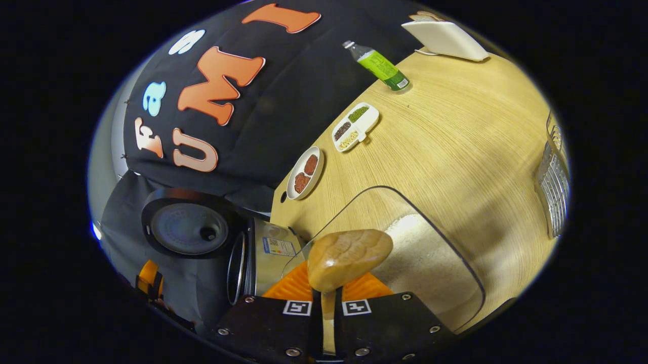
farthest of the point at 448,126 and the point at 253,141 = the point at 253,141
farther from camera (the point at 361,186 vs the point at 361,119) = the point at 361,119
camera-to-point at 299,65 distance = 422 mm
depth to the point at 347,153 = 429 mm
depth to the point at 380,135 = 341 mm
